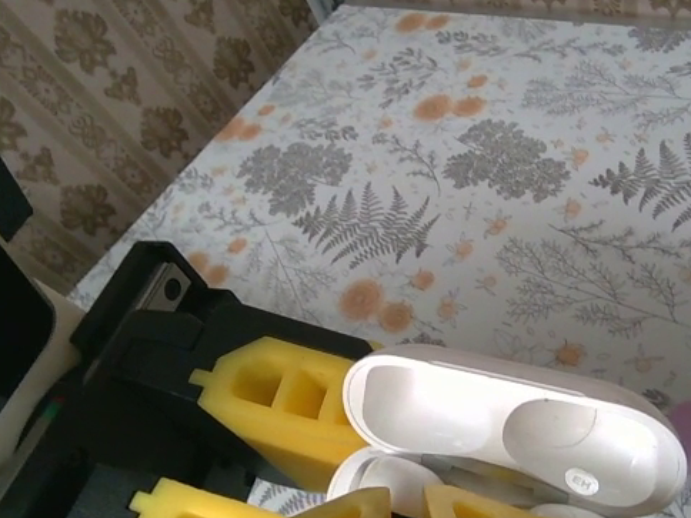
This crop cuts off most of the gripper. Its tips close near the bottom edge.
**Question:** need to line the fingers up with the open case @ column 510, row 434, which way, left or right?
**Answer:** right

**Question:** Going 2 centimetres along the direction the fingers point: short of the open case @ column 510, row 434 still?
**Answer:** no

